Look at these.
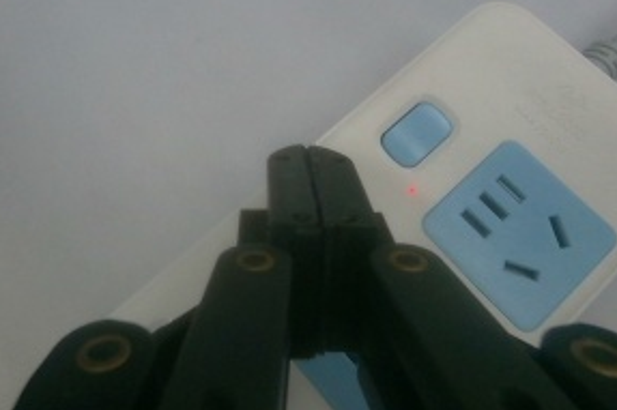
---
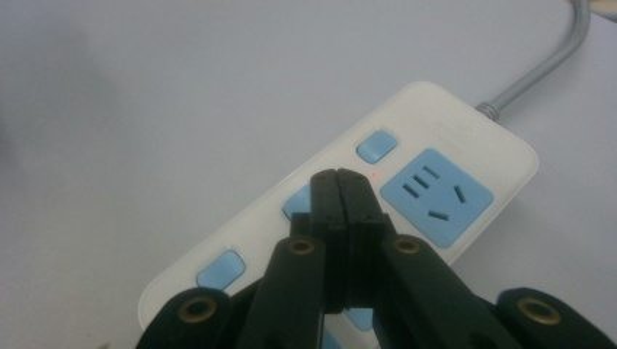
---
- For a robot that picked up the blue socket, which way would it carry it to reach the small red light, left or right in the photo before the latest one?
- Left.
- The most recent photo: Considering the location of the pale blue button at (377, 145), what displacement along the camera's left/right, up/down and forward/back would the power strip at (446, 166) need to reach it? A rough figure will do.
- Left by 3 centimeters / up by 1 centimeter / forward by 1 centimeter.
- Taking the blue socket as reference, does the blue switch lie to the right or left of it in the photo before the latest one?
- Left.
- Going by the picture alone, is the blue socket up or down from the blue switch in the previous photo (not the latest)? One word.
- Down.
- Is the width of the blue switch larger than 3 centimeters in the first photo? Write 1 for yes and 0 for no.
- 0
